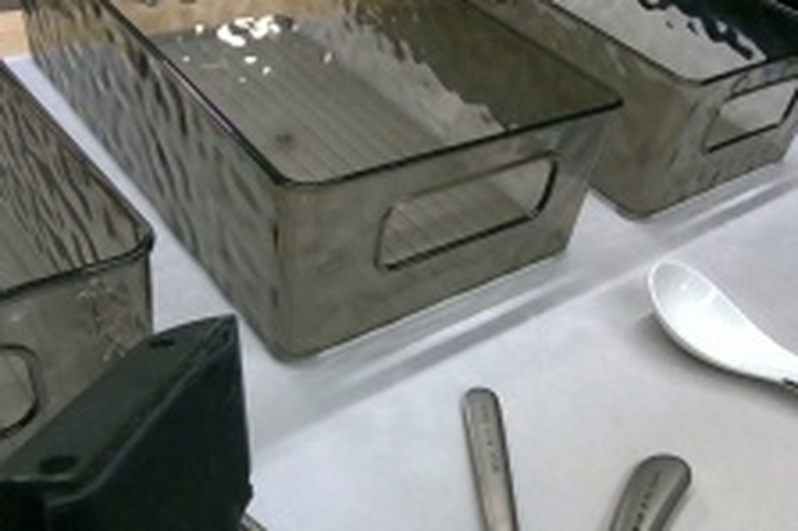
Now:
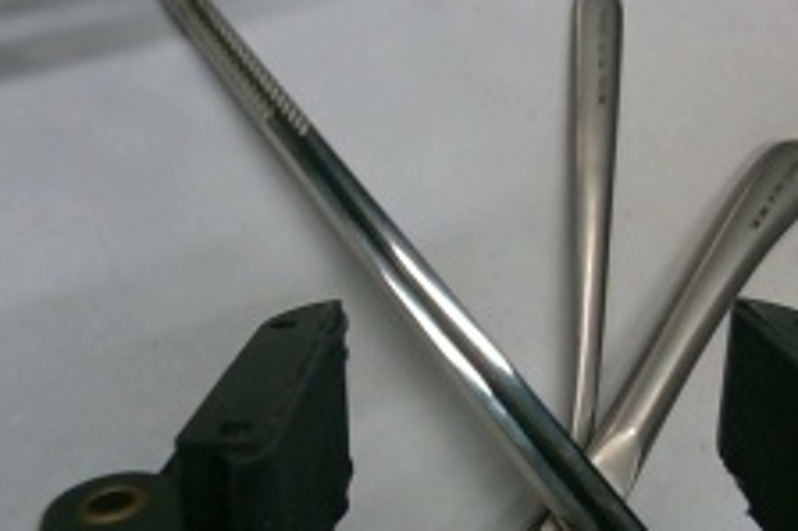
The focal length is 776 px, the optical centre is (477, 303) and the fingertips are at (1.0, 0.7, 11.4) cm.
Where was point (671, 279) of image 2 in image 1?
out of view
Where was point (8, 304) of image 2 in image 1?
out of view
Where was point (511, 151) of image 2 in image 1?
[436, 524]
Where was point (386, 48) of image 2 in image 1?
[331, 474]
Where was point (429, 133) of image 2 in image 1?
[372, 527]
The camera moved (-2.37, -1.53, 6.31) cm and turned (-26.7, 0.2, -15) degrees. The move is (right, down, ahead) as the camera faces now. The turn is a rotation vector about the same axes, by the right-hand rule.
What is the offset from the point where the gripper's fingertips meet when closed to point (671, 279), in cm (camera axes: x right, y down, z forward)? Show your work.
Match in image 1: out of view, so can't triangulate
Estimated depth ≈ 18.5 cm
Right of the camera = (x - centre x) × depth / focal length = (671 - 477) × 18.5 / 776 = 4.6 cm
Down from the camera = (y - centre y) × depth / focal length = (279 - 303) × 18.5 / 776 = -0.6 cm
Offset = (right, down, depth) - fingertips = (4.6, -0.6, 18.5) - (1.0, 0.7, 11.4) = (3.6, -1.3, 7.1) cm
Between the fingers? no
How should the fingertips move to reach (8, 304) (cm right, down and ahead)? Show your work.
Match in image 1: out of view, so can't triangulate
Estimated depth ≈ 13.5 cm
Right of the camera = (x - centre x) × depth / focal length = (8 - 477) × 13.5 / 776 = -8.2 cm
Down from the camera = (y - centre y) × depth / focal length = (304 - 303) × 13.5 / 776 = 0.0 cm
Offset = (right, down, depth) - fingertips = (-8.2, 0.0, 13.5) - (1.0, 0.7, 11.4) = (-9.2, -0.7, 2.1) cm
Between the fingers? no
